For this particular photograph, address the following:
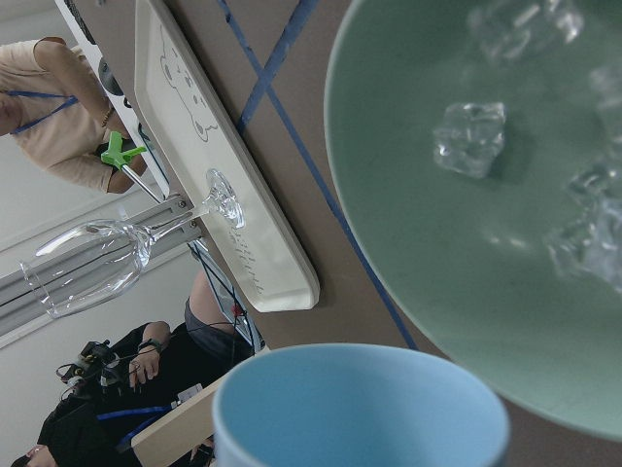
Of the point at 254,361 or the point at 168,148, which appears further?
the point at 168,148

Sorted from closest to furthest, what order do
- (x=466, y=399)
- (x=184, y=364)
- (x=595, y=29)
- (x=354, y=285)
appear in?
(x=595, y=29)
(x=466, y=399)
(x=354, y=285)
(x=184, y=364)

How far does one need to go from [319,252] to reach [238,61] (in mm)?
153

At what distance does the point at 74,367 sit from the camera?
3.896ft

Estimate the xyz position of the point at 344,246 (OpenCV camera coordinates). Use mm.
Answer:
(23, 7, 319)

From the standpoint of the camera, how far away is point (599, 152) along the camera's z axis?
137 millimetres

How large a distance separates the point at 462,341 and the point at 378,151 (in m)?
0.076

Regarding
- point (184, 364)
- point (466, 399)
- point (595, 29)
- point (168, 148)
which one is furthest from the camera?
point (184, 364)

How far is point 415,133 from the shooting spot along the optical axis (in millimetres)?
166

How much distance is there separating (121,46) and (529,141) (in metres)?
0.536

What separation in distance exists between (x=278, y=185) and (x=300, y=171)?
0.047 meters

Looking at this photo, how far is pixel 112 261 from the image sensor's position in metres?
0.417

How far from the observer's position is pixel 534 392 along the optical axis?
5.59 inches

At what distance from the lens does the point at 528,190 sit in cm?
15.8

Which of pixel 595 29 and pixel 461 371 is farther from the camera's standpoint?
pixel 461 371

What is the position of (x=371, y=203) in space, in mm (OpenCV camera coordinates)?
(23, -12, 172)

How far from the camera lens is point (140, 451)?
1.125 metres

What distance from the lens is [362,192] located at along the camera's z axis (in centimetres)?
17.1

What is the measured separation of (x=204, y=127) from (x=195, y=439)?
0.996 m

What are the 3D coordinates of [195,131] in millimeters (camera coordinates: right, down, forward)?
(-119, -107, 464)

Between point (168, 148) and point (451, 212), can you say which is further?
point (168, 148)

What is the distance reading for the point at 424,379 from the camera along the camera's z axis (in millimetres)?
173

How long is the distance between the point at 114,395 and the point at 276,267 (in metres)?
1.103
